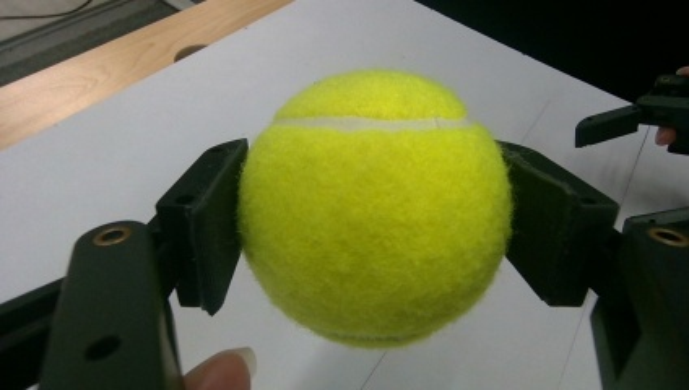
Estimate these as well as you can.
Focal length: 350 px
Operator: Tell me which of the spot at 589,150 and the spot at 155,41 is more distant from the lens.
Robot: spot at 155,41
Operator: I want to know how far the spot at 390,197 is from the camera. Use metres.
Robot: 0.073
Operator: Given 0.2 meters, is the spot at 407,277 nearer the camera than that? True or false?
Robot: True.
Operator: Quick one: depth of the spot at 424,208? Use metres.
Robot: 0.074
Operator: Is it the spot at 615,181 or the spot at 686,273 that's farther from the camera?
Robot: spot at 615,181
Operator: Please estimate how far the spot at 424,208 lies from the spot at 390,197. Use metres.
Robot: 0.008
